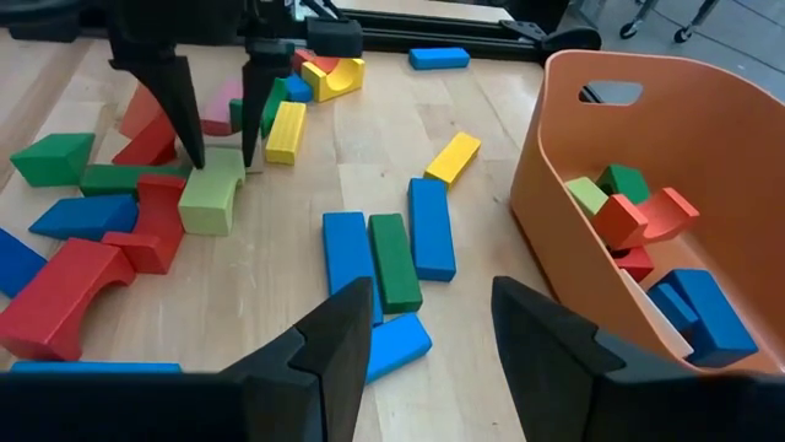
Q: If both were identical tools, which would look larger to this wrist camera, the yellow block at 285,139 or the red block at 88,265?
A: The red block
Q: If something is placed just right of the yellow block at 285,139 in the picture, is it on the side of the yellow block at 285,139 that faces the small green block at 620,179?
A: Yes
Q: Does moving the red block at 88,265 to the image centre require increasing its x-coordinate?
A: Yes
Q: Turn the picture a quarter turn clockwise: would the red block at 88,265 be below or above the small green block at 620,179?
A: Above
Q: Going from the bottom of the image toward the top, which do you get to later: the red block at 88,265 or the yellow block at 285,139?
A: The yellow block
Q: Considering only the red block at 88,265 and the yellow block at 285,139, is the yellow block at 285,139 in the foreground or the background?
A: The background
